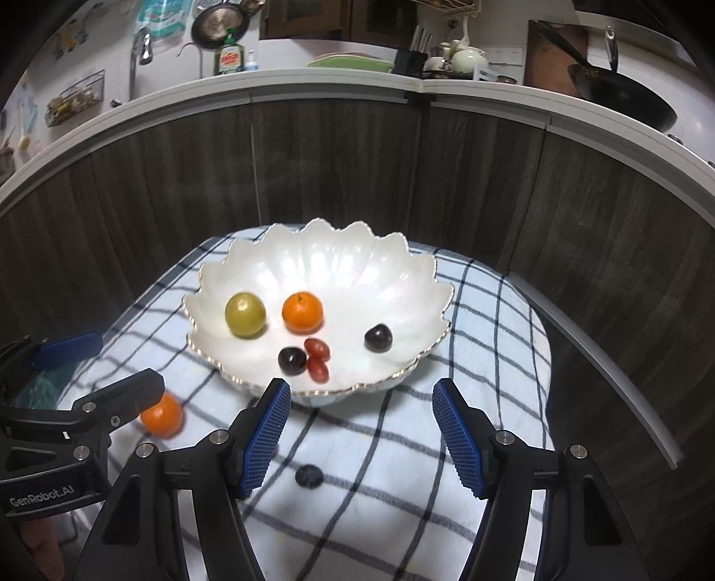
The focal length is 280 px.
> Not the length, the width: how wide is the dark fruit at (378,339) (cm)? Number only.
2.9
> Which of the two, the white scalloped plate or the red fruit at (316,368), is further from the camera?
white scalloped plate
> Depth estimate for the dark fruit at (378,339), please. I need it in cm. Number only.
27.7
